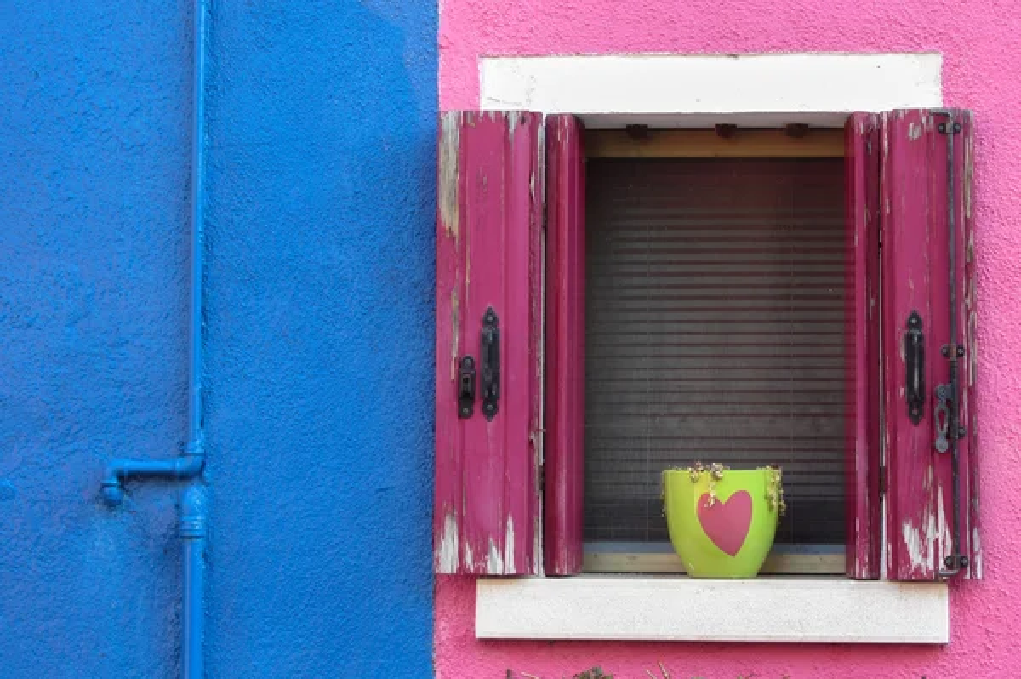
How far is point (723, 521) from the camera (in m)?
4.551
